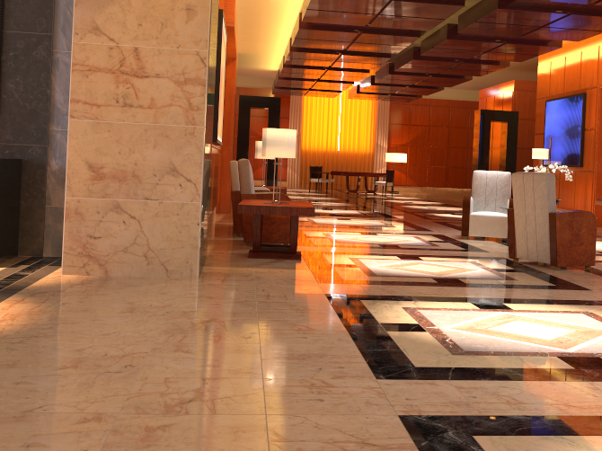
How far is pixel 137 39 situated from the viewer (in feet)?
20.3

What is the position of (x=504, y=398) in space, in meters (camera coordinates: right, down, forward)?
(0.85, 0.72, 3.34)

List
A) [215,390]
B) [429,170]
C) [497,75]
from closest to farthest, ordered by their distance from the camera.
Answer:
[215,390] < [497,75] < [429,170]

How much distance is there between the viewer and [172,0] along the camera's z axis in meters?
6.19

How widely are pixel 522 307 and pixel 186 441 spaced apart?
343cm

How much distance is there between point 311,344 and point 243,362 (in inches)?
20.8

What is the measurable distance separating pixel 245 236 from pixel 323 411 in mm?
5834

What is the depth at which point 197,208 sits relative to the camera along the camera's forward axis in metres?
6.33

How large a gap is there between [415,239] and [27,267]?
17.9ft

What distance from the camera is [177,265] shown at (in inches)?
250

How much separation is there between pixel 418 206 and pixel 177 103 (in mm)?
14438

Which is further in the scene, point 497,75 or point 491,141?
point 497,75

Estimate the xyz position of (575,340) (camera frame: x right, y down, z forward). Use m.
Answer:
(1.57, 0.66, 4.52)

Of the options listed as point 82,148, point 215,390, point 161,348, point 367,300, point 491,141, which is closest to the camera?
point 215,390

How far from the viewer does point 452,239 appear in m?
10.8

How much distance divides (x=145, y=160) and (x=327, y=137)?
80.4 ft

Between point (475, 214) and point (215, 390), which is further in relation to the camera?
point (475, 214)

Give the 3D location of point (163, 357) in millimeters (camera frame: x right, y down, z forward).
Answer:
(-645, 615, 3855)

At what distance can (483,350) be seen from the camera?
13.8 feet

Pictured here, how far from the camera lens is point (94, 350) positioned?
12.9ft

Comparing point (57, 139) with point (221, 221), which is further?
point (221, 221)

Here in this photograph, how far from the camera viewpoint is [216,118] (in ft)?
28.6

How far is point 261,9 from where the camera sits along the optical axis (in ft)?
55.0
